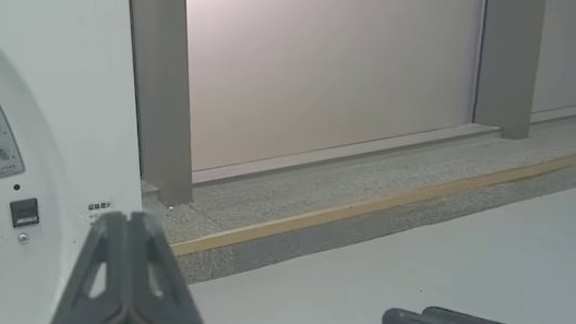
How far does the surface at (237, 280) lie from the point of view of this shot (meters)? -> 1.39 m
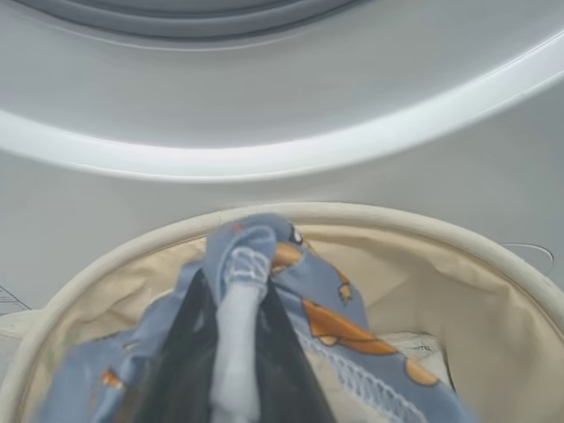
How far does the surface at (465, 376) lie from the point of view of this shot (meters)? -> 0.30 m
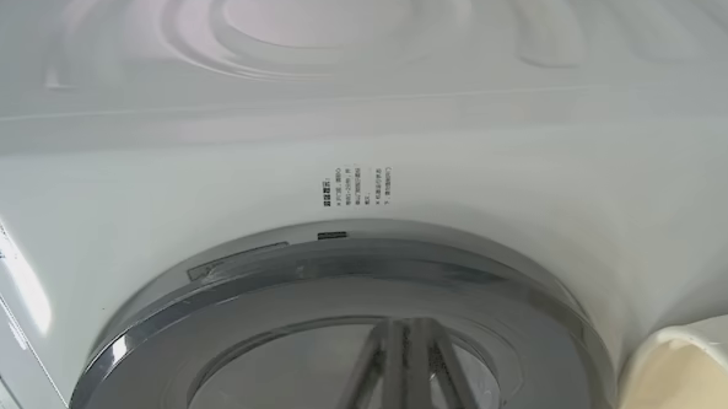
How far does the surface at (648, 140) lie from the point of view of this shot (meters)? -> 0.41 m
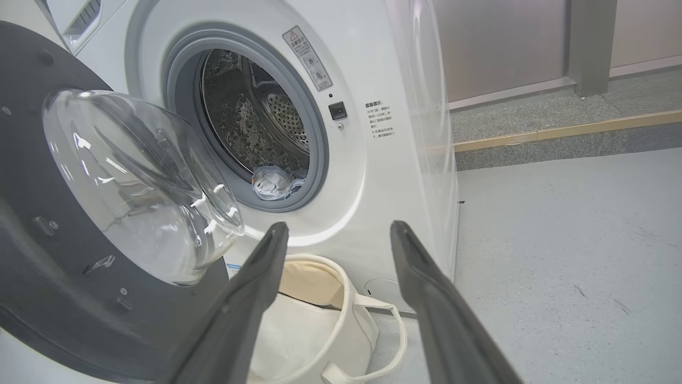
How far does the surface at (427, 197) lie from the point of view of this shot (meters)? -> 0.40 m
